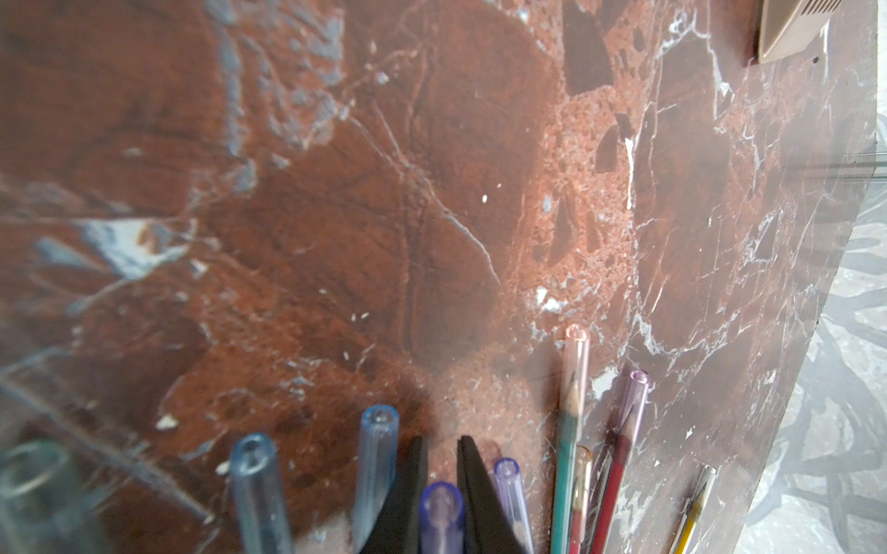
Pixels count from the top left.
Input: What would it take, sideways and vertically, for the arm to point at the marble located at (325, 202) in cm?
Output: 2.6 centimeters left and 7.1 centimeters up in the gripper's frame.
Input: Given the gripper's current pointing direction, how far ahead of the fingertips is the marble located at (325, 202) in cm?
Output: Approx. 0.5 centimeters.
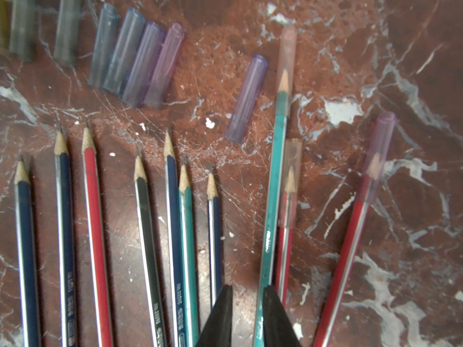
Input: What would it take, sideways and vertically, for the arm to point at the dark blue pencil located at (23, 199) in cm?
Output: 14.1 centimeters left and 2.1 centimeters up in the gripper's frame.
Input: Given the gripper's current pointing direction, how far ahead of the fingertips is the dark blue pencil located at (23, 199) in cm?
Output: Approx. 4.4 centimeters.
